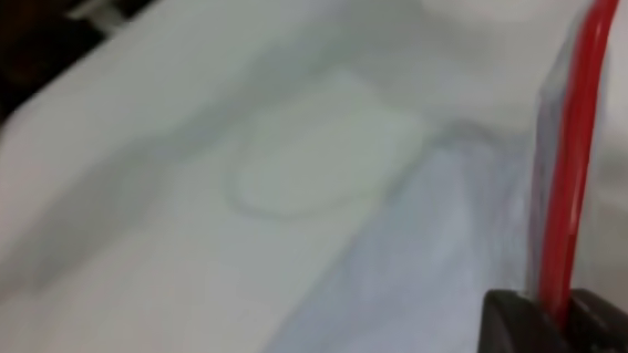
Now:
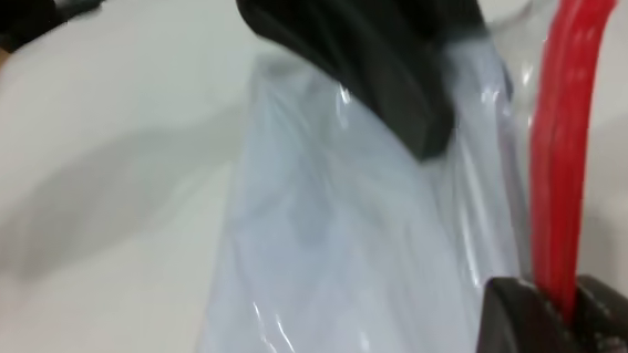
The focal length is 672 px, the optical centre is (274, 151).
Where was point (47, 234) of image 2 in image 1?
[57, 249]
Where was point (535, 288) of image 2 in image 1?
on the gripper
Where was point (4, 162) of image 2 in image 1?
[16, 198]
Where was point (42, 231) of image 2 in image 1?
[53, 248]
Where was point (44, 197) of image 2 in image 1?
[54, 219]
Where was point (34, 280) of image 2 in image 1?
[47, 291]
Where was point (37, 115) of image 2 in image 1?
[44, 153]
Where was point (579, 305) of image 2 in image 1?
on the gripper
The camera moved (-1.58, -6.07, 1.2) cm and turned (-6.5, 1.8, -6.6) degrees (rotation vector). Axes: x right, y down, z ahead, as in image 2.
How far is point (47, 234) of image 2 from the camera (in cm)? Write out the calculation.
Match in image 1: (57, 249)
Lens distortion: small
With the camera's turn undone = (57, 249) rotated by (6.5, -1.8, 6.6) degrees = (30, 146)
Shift in y = 146 - 234 = -88 px
Pixels from centre = 146 - 151 = -5 px
Depth = (focal length * move down - pixels from centre * move ahead) / shift = (672 * (-6.07) - (-5) * 1.2) / (-88) = (-4079.04 - (-6)) / (-88) = -4073.04 / (-88) = 46.3 cm
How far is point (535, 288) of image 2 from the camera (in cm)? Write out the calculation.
Match in image 1: it moves with the camera, so can't triangulate
Depth by eye: about 11.5 cm
